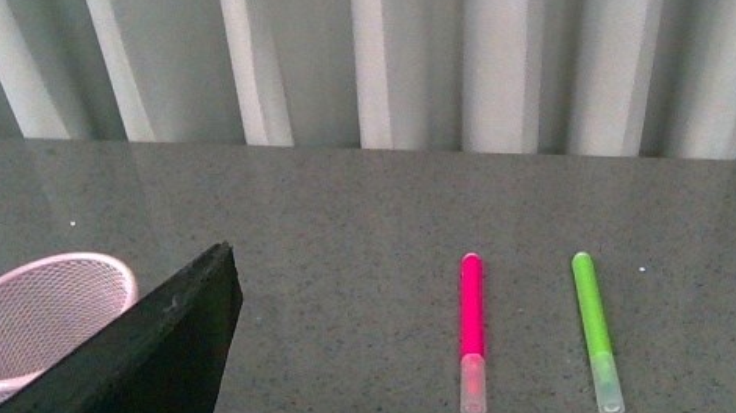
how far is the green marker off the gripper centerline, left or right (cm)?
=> Right: 10.3cm
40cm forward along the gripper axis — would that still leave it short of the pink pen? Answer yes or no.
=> No
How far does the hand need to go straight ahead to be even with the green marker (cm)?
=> 23.1cm
